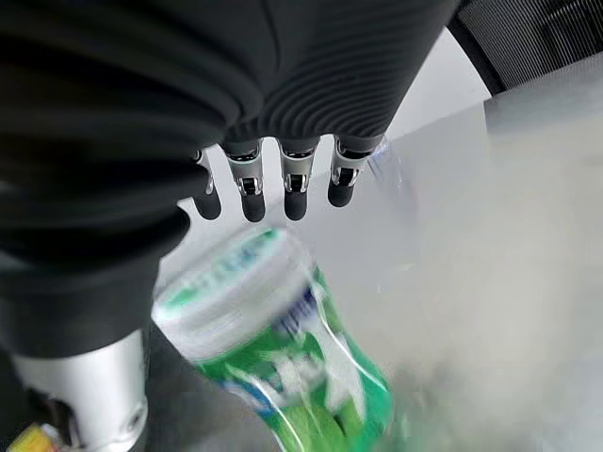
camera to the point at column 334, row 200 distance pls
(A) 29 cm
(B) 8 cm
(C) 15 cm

(C)

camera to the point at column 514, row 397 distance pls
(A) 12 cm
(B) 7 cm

(A)

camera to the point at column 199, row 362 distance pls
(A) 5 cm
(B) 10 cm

(B)

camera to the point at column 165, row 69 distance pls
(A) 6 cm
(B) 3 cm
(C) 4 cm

(C)

